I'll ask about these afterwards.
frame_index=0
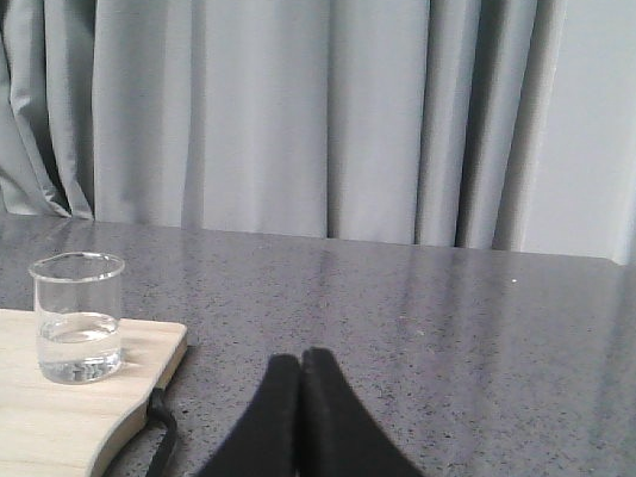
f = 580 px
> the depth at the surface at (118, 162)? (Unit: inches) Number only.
27.8
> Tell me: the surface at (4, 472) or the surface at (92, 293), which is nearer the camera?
surface at (4, 472)
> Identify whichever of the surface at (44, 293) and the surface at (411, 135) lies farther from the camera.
surface at (411, 135)
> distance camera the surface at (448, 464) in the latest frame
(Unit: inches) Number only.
11.9
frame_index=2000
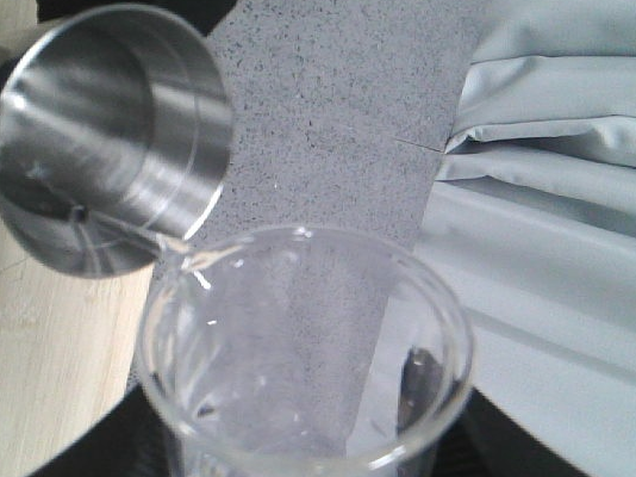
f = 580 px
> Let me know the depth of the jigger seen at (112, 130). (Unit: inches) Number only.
4.4
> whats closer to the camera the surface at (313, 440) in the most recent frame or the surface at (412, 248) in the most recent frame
surface at (313, 440) in the most recent frame
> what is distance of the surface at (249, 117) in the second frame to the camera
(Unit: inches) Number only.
13.4
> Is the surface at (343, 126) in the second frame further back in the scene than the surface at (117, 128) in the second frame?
yes
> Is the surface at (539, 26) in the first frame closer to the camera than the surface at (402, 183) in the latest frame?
no
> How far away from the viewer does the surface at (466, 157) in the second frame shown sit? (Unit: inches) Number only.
21.3
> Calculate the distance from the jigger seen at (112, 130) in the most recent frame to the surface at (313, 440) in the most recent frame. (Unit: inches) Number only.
2.7
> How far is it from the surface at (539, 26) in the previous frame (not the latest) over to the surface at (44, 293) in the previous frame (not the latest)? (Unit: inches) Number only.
24.3
